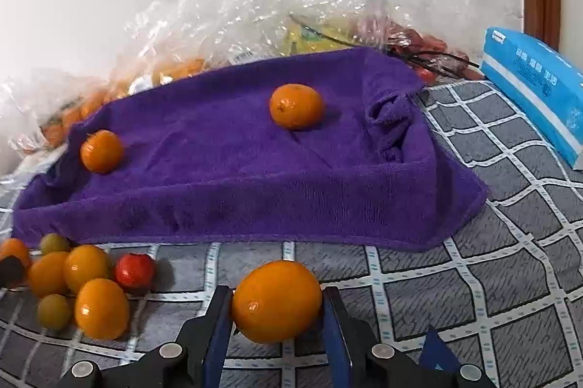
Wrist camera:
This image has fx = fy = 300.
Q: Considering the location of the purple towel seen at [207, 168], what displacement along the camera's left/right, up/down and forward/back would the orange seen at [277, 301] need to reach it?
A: left 5.3 cm, up 6.8 cm, forward 12.1 cm
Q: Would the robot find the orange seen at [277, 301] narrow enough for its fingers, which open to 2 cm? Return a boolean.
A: false
